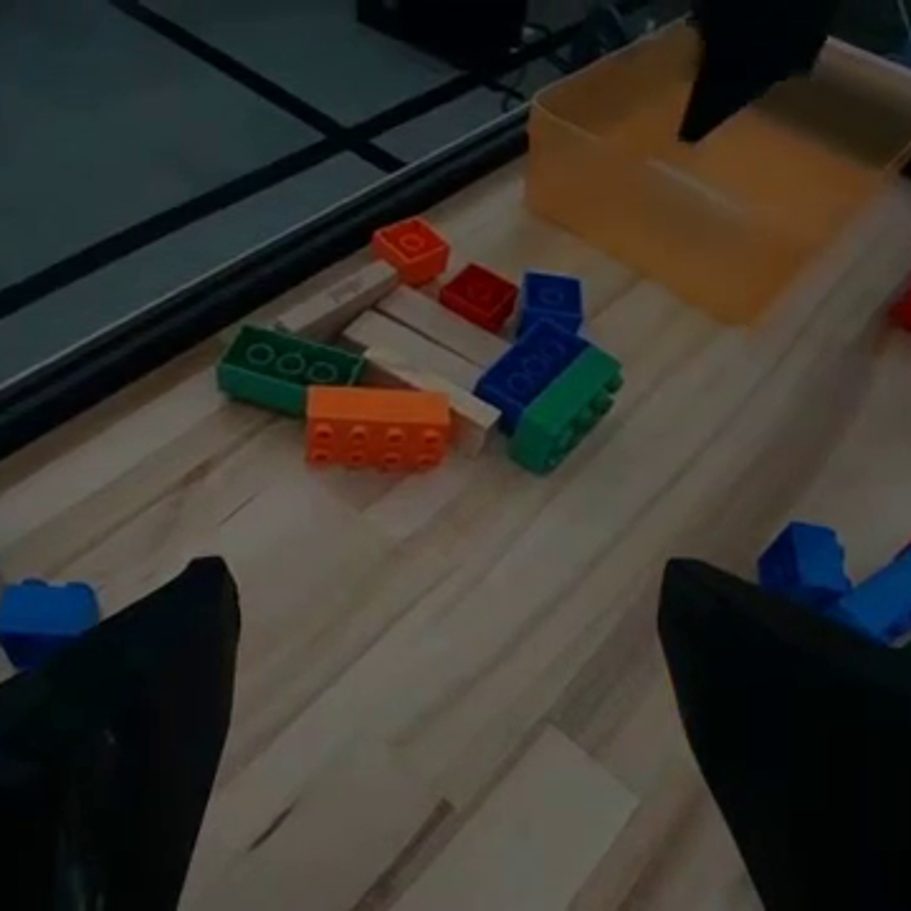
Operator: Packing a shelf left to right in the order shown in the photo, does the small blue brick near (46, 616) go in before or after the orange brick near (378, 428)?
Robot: Before.
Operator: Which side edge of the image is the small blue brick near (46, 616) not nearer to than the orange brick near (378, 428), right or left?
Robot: Right.
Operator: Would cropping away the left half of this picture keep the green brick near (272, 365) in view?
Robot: No.
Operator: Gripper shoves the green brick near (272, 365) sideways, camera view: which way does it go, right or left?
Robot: Left.
